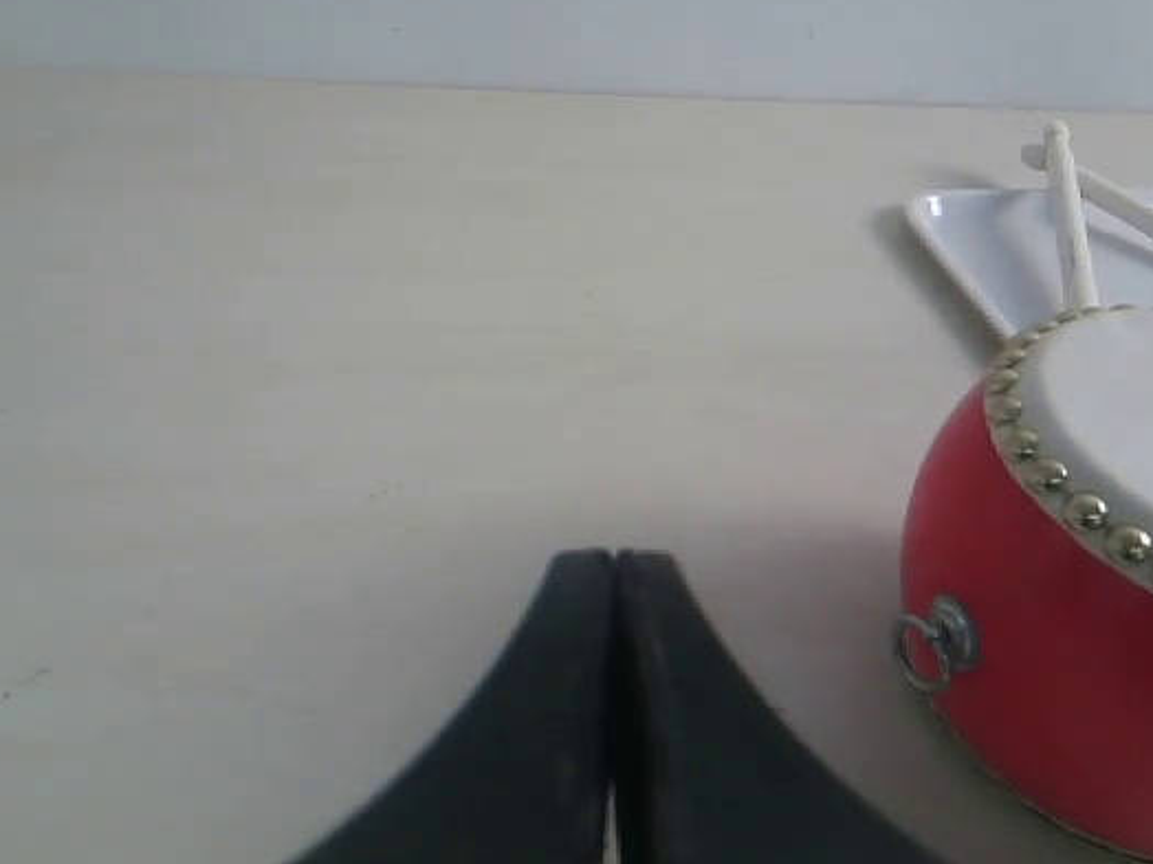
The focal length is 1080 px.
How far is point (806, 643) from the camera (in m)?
0.339
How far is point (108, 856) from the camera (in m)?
0.266
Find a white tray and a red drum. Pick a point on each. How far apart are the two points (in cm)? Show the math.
White tray: pixel (991, 236), depth: about 56.3 cm
Red drum: pixel (1107, 632), depth: about 24.5 cm
Offset across the image: about 14.7 cm
Depth offset = 56.3 - 24.5 = 31.8 cm
Distance = sqrt(offset across the image^2 + depth offset^2) = sqrt(14.7^2 + 31.8^2) = 35.0 cm
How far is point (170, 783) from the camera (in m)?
0.283
